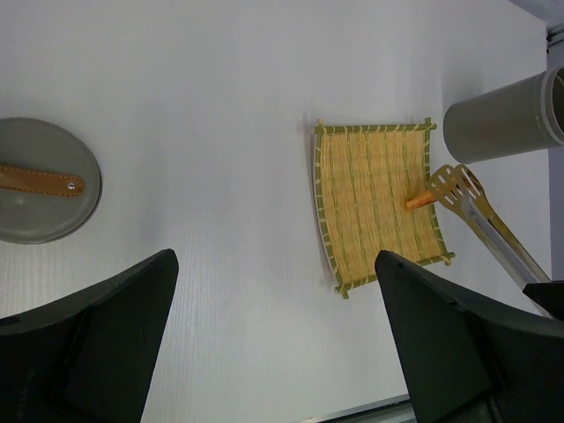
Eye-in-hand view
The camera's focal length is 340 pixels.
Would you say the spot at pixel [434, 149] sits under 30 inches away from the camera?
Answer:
Yep
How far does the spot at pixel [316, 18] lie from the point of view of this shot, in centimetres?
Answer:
45.2 centimetres, roughly.
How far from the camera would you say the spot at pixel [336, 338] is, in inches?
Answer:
The spot at pixel [336, 338] sits about 17.4 inches away.
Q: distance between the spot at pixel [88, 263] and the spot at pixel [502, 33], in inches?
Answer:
~31.3 inches
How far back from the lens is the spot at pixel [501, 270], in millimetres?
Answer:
616 millimetres.
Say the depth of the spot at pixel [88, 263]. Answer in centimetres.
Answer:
I'd estimate 31.9 centimetres.
